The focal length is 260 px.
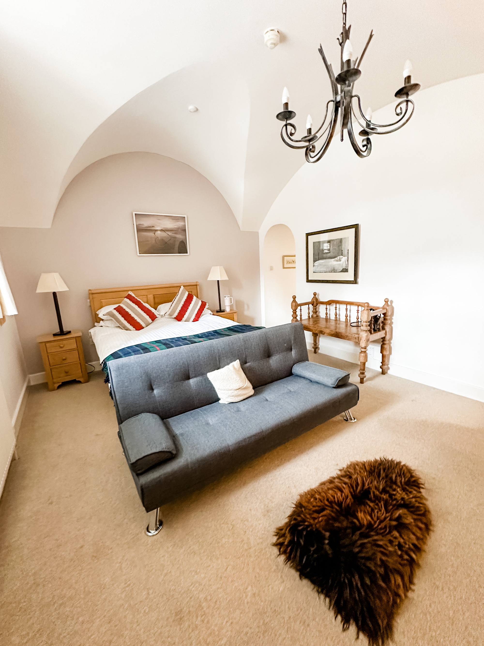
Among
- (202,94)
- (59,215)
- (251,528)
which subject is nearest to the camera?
(251,528)

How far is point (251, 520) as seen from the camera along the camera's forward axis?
1.46 meters

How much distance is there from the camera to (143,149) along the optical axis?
12.2ft

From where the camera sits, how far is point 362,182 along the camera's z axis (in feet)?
10.5

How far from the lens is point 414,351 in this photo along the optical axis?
300cm

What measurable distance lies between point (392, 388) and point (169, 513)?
248 centimetres

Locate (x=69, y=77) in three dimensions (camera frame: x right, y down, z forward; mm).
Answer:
(-1374, -1954, 2102)

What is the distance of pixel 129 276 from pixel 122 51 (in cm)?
250

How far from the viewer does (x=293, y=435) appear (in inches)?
72.7

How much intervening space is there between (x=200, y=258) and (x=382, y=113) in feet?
9.87

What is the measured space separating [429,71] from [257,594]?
384 cm

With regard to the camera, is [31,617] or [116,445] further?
[116,445]

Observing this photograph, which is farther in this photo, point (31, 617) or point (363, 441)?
point (363, 441)

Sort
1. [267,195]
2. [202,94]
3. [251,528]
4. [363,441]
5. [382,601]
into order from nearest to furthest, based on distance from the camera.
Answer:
[382,601] → [251,528] → [363,441] → [202,94] → [267,195]

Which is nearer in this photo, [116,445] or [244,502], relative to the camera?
[244,502]

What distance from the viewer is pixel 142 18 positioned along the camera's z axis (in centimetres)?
177

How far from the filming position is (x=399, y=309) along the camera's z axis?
3072mm

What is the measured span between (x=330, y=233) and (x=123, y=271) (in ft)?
9.92

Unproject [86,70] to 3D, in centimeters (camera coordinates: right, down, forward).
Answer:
(-122, -199, 207)

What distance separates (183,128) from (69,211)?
180 centimetres

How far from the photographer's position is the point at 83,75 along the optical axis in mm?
2104

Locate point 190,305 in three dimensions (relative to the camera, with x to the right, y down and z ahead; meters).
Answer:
(-0.77, -0.27, 3.96)

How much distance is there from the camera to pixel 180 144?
3562 mm
